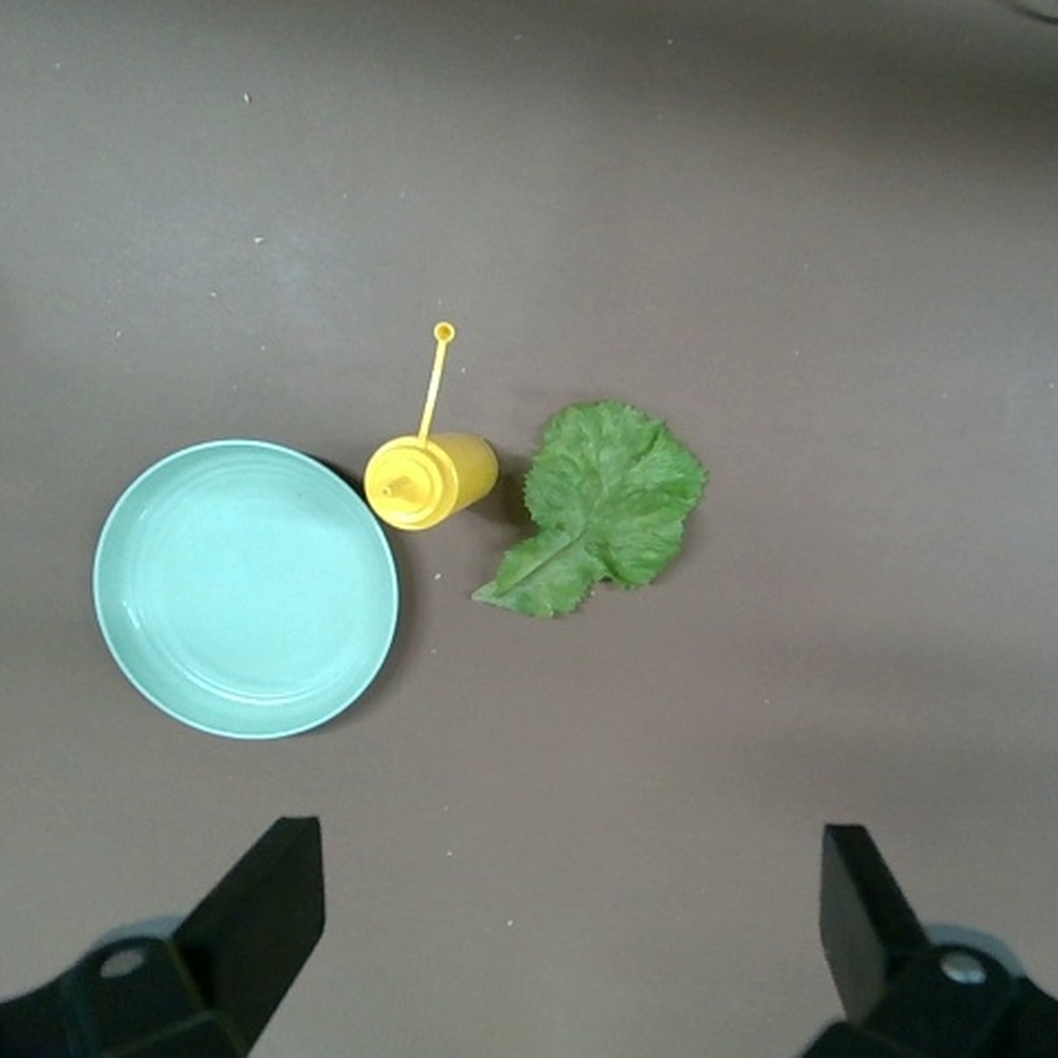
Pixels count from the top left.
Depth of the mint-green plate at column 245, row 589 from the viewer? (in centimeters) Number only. 56.9
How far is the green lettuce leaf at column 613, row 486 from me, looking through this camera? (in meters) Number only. 0.557
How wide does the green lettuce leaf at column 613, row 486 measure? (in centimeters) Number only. 10.6
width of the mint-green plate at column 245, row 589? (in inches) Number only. 7.8
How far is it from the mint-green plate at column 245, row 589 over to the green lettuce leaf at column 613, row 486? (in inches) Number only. 10.1
